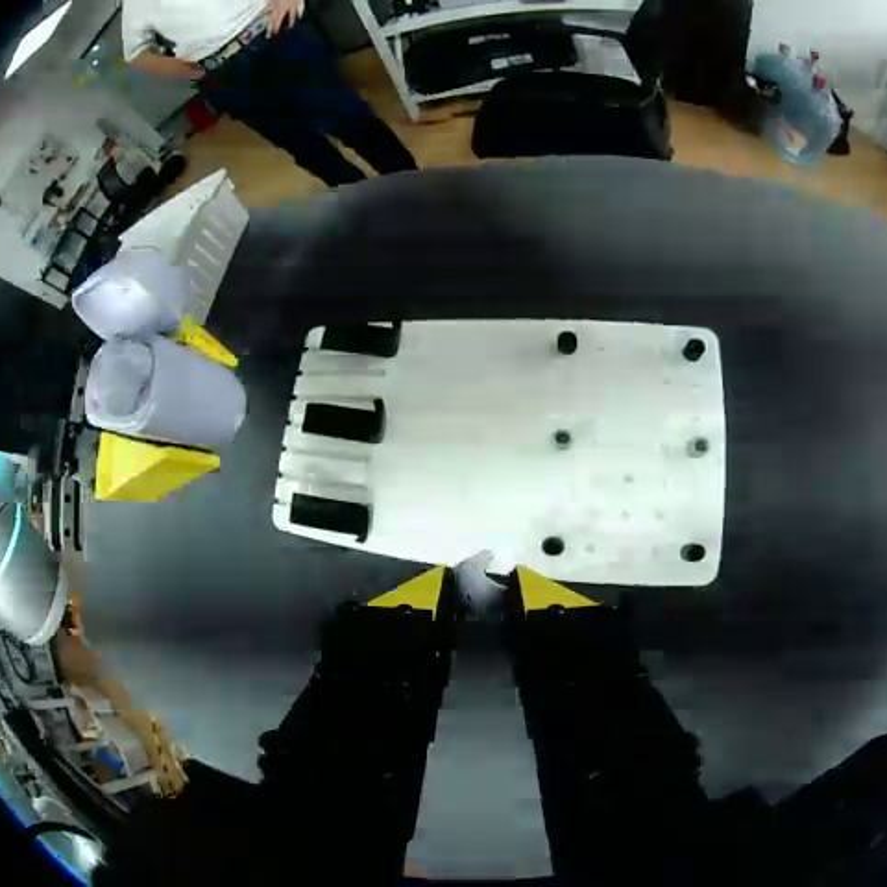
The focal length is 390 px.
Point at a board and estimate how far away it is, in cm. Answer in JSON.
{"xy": [479, 444], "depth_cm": 23.3}
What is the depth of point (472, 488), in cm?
22.8
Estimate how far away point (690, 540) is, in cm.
19.8
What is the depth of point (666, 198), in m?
0.256
